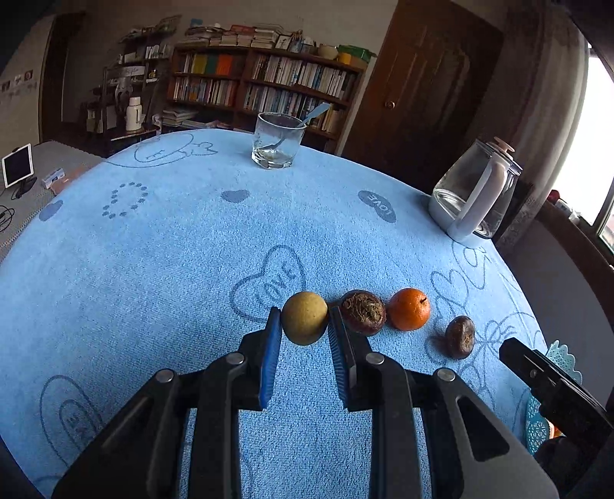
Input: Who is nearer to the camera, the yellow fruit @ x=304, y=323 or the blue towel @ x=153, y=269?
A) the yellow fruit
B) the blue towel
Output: A) the yellow fruit
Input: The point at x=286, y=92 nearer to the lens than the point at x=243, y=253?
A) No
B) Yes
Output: A) No
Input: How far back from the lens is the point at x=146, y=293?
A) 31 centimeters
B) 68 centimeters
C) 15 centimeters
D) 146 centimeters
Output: C) 15 centimeters
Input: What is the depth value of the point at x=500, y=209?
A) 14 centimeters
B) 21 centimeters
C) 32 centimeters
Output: C) 32 centimeters
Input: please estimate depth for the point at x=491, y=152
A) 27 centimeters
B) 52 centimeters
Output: A) 27 centimeters
